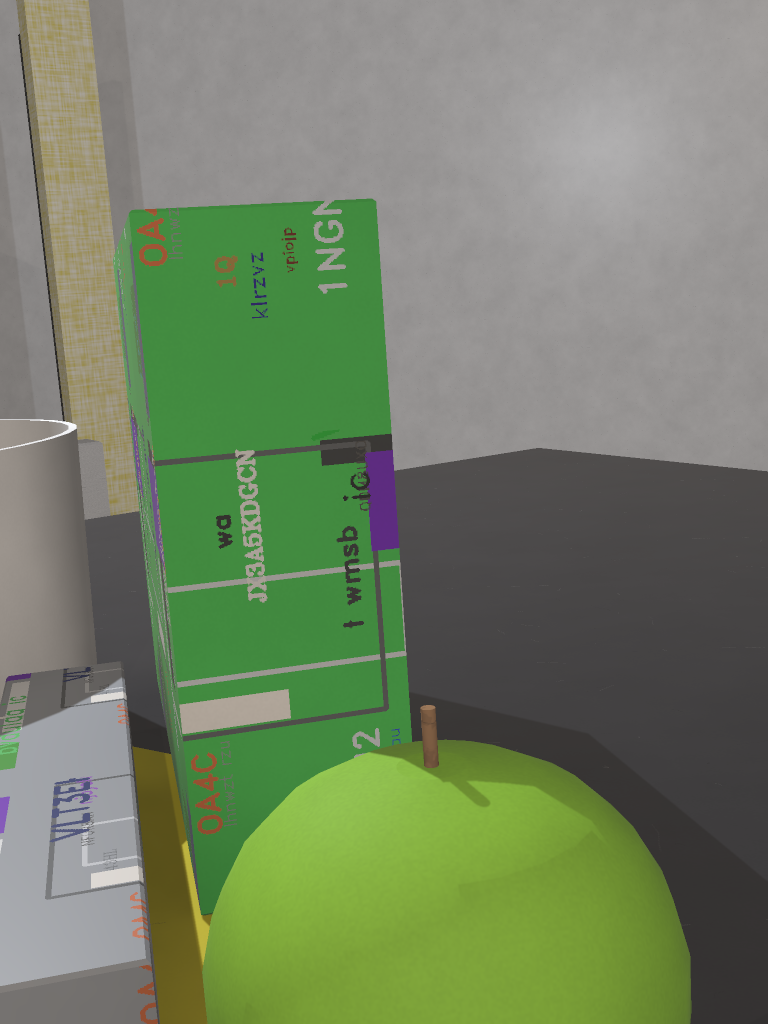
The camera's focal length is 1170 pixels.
1. In this picture, how far from the camera is the box at (x=263, y=501)?
(a) 13.3 centimeters
(b) 63.5 centimeters
(c) 138.7 centimeters
(d) 29.1 centimeters
d
2. which one is more distant the spot at (x=510, y=849) or the spot at (x=109, y=860)
(a) the spot at (x=109, y=860)
(b) the spot at (x=510, y=849)
a
3. Tell me: the spot at (x=627, y=928) or the spot at (x=281, y=248), which is nearer the camera?
(a) the spot at (x=627, y=928)
(b) the spot at (x=281, y=248)
a
4. How much farther into the scene does the spot at (x=702, y=225) lie than the spot at (x=179, y=359)?
(a) 488.1 centimeters
(b) 237.9 centimeters
(c) 2054.4 centimeters
(d) 1001.3 centimeters
b
5. I need to know: is the spot at (x=242, y=631) over 67 centimeters from the camera?
(a) No
(b) Yes
a
